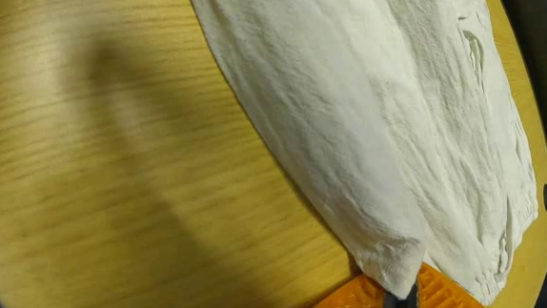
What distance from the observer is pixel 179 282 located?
0.089m

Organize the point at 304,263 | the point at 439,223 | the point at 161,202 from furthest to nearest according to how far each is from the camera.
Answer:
the point at 439,223, the point at 304,263, the point at 161,202

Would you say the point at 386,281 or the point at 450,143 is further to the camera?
the point at 450,143

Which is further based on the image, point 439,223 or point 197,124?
point 439,223

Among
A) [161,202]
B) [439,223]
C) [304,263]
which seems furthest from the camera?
[439,223]

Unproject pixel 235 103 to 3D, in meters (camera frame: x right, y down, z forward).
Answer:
(-0.014, -0.019, 0.107)

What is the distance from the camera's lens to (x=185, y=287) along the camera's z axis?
0.295 ft

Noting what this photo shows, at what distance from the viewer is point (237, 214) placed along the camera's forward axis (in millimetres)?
103

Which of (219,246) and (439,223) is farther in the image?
(439,223)

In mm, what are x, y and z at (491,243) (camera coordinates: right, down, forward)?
(137, 73, 156)

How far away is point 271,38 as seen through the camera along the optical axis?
0.331 ft

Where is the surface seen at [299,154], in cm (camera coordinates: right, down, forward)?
(0.9, 0.0, 11.0)

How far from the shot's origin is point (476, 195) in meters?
0.151

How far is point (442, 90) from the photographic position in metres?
0.147

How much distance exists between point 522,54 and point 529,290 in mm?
548

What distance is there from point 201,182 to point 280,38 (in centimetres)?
6.0

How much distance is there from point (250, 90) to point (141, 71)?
0.133 feet

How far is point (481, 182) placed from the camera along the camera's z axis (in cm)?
15.0

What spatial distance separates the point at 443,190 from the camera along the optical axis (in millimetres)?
134

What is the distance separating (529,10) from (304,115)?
0.658 metres

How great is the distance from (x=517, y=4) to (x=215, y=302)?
738 millimetres

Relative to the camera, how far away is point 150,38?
91 mm
